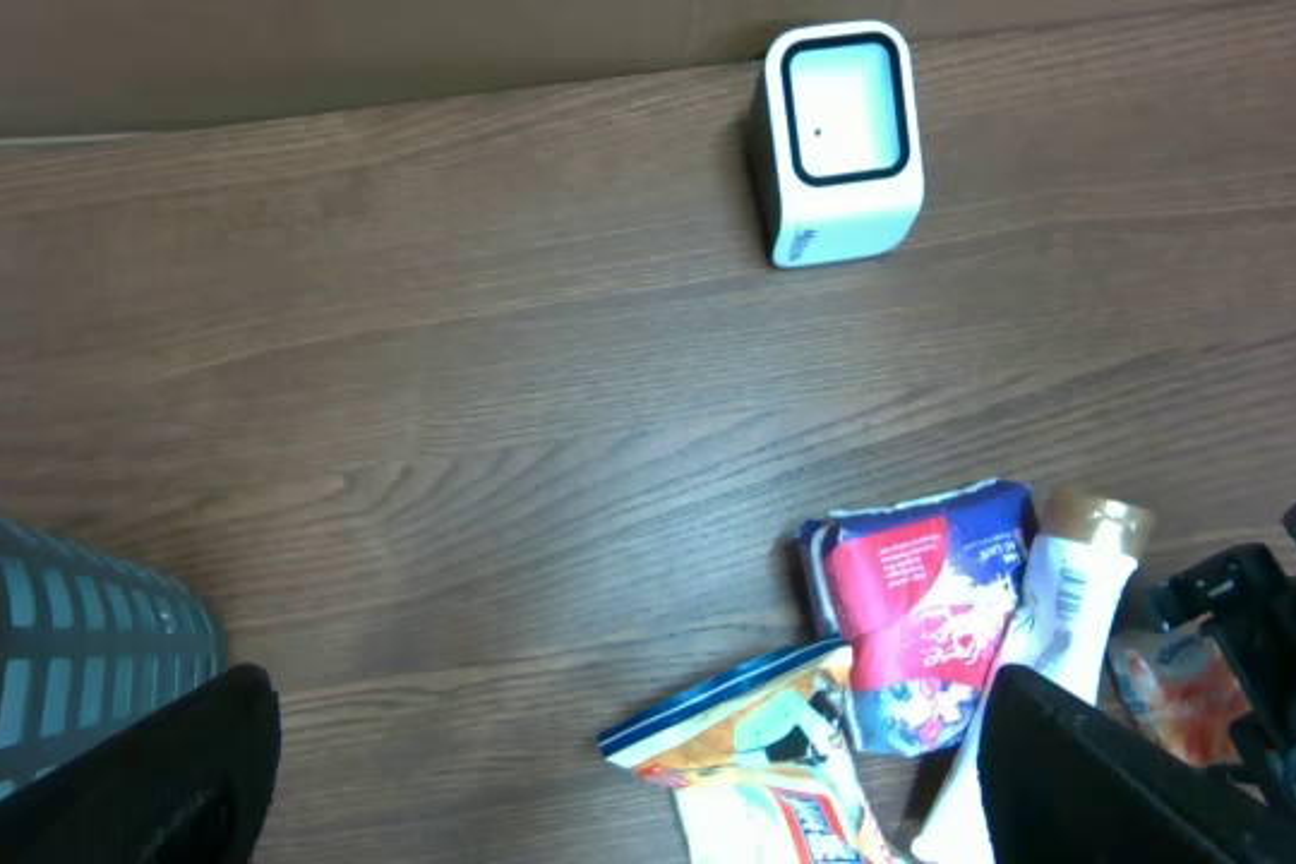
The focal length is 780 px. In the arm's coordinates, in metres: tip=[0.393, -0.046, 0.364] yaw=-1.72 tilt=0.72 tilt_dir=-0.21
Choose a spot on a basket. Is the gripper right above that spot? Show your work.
Basket: pixel (22, 661)
Where the gripper would land: (579, 656)
Error right in the image ≈ -0.179 m
Error up in the image ≈ 0.000 m
Image right, in the arm's axes = (cos(yaw), sin(yaw)) = (cos(-1.72), sin(-1.72)) = (-0.149, -0.989)
Image up, in the arm's axes = (-sin(yaw), cos(yaw)) = (0.989, -0.149)
Move = error right * image right + error up * image up = -0.179 * (-0.149, -0.989) + 0.000 * (0.989, -0.149) = (0.027, 0.177) m
New position = tip + move = (0.393, -0.046) + (0.027, 0.177) = (0.420, 0.131) m
Distance to move = sqrt(0.027^2 + 0.177^2) = 0.179 m
Lined up (within 0.02 m)? 0.179 >= 0.02, so no
